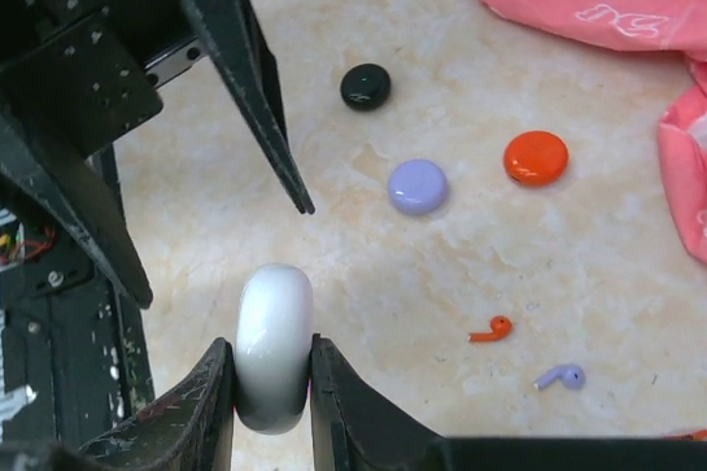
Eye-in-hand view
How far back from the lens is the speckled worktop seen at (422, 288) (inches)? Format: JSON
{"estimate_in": 16.1}
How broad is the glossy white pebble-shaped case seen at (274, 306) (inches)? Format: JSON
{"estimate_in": 0.8}
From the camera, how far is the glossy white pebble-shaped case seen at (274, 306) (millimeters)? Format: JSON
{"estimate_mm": 130}
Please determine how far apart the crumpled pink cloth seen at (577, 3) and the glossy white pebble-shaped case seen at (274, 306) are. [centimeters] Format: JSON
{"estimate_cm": 48.1}
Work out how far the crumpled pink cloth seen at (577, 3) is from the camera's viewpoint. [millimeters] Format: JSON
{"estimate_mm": 447}
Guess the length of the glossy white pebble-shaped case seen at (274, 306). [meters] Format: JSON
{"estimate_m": 0.045}
